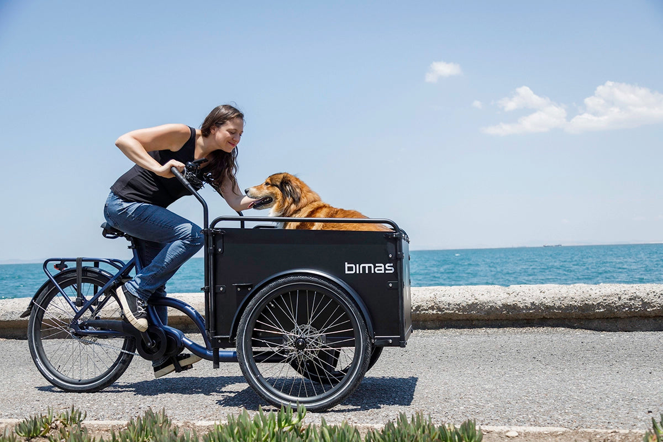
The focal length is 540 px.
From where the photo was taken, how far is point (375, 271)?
128 inches

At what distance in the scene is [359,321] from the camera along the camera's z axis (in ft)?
10.3

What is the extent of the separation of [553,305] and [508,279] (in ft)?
129

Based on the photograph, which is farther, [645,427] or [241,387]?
[241,387]

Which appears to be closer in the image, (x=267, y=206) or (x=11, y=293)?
(x=267, y=206)

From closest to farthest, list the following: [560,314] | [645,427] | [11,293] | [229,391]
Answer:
[645,427]
[229,391]
[560,314]
[11,293]

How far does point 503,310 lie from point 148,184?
3.86 metres

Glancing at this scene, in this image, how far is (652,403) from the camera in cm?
315

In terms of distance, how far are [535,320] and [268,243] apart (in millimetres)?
3642

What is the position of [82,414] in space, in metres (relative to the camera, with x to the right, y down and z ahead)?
(-1.44, 1.12, 3.12)

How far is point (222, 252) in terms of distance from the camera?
3.32 metres

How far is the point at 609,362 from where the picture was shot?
4.41 m

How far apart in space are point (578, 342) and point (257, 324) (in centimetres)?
339

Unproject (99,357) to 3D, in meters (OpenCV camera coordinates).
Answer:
(-1.83, 1.08, 4.26)

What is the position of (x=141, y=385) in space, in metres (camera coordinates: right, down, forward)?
(-1.47, 1.27, 4.18)

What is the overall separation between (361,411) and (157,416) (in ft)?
3.81

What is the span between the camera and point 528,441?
2.47m

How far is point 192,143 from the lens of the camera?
385 centimetres

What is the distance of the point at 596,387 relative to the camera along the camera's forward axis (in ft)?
11.8

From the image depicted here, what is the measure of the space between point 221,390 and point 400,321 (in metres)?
1.51

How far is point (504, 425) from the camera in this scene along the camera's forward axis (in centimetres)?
278

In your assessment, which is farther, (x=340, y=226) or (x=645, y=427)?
(x=340, y=226)

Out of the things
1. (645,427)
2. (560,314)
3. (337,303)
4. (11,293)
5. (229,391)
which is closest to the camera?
(645,427)
